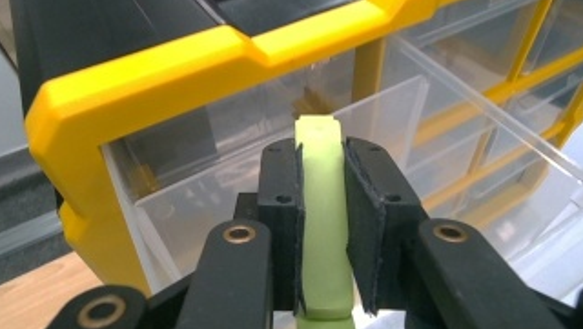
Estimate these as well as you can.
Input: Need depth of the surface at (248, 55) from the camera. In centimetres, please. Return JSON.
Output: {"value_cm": 12.9}
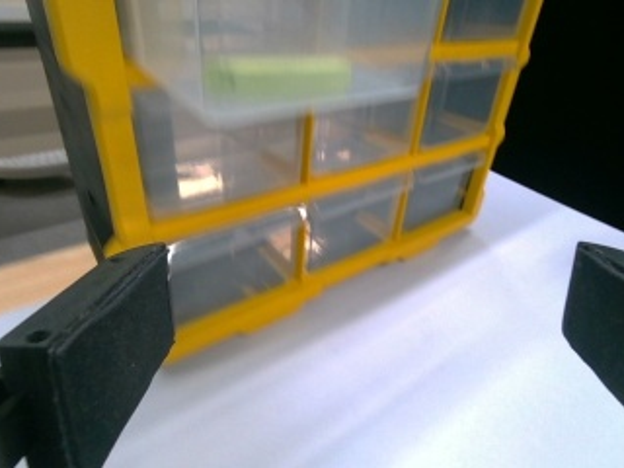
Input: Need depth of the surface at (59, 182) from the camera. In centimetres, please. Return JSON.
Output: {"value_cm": 177.9}
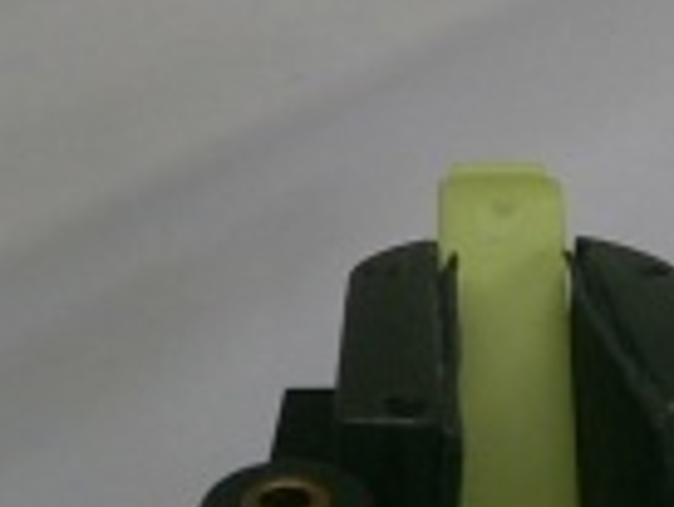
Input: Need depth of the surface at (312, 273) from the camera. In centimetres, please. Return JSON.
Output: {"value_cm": 19.5}
